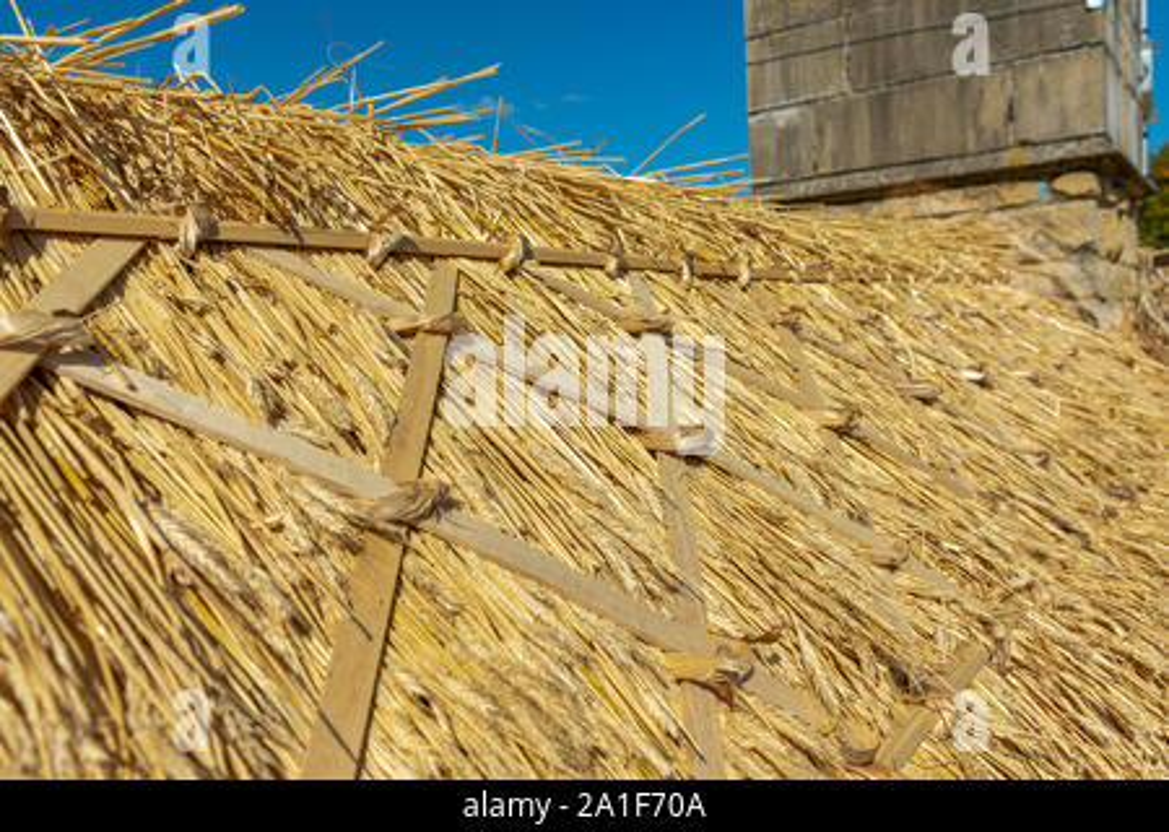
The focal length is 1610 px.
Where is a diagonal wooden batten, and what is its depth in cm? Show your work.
Position in the image: (435, 526)
Edges: (45, 362), (824, 721)
Span in the image = sqrt((824 - 45)**2 + (721 - 362)**2) = 858 px
Real span ~ 75.0 cm
Depth = focal length * real span / span in the image = 1610 * 75.0 / 858 = 140.7 cm
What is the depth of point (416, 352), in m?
1.64
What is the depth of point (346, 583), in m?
1.33
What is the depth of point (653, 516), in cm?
162.6
